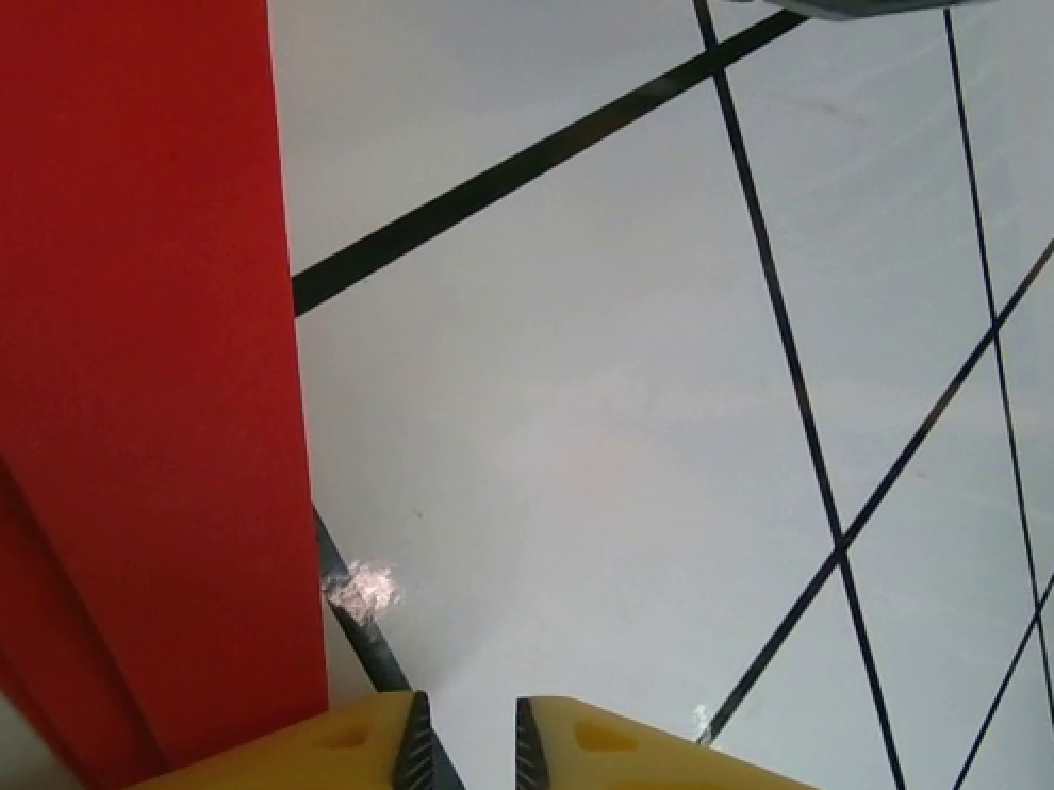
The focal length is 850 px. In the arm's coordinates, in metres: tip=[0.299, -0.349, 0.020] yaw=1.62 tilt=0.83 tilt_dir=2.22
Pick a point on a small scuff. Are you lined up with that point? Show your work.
Small scuff: pixel (363, 590)
Spot straight below the gripper: (411, 706)
Error right in the picture: about -0.007 m
Error up in the picture: about 0.015 m
Picture right, in the arm's axes = (cos(yaw), sin(yaw)) = (cos(1.62), sin(1.62)) = (-0.049, 0.999)
Picture up, in the arm's axes = (-sin(yaw), cos(yaw)) = (-0.999, -0.049)
Move = error right * picture right + error up * picture up = -0.007 * (-0.049, 0.999) + 0.015 * (-0.999, -0.049) = (-0.015, -0.008) m
New position = tip + move = (0.299, -0.349) + (-0.015, -0.008) = (0.284, -0.357) m
Distance to move = sqrt((-0.015)^2 + (-0.008)^2) = 0.017 m
Lined up (within 0.02 m)? 0.017 < 0.02, so yes
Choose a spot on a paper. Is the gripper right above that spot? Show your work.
Paper: pixel (60, 337)
Spot straight below the gripper: (411, 706)
Error right in the picture: about -0.040 m
Error up in the picture: about 0.043 m
Picture right, in the arm's axes = (cos(yaw), sin(yaw)) = (cos(1.62), sin(1.62)) = (-0.049, 0.999)
Picture up, in the arm's axes = (-sin(yaw), cos(yaw)) = (-0.999, -0.049)
Move = error right * picture right + error up * picture up = -0.040 * (-0.049, 0.999) + 0.043 * (-0.999, -0.049) = (-0.041, -0.042) m
New position = tip + move = (0.299, -0.349) + (-0.041, -0.042) = (0.258, -0.391) m
Distance to move = sqrt((-0.041)^2 + (-0.042)^2) = 0.059 m
Lined up (within 0.02 m)? 0.059 >= 0.02, so no
